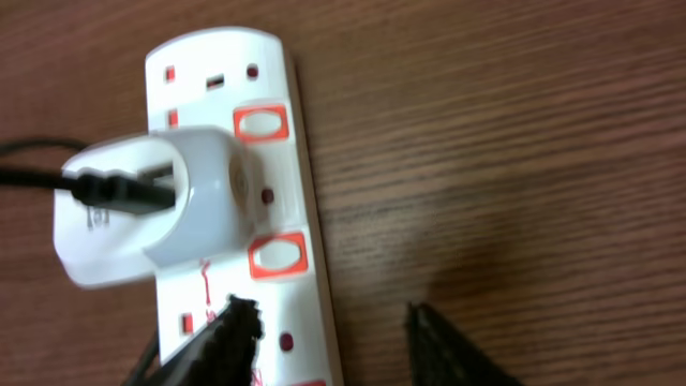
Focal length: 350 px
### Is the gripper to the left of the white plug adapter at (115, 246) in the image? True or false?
false

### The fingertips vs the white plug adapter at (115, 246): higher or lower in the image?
The fingertips are lower in the image.

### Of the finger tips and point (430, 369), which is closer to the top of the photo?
The finger tips are nearer the top of the photo than point (430, 369).

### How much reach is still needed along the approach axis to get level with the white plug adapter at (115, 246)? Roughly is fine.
0.02 metres along the approach axis.

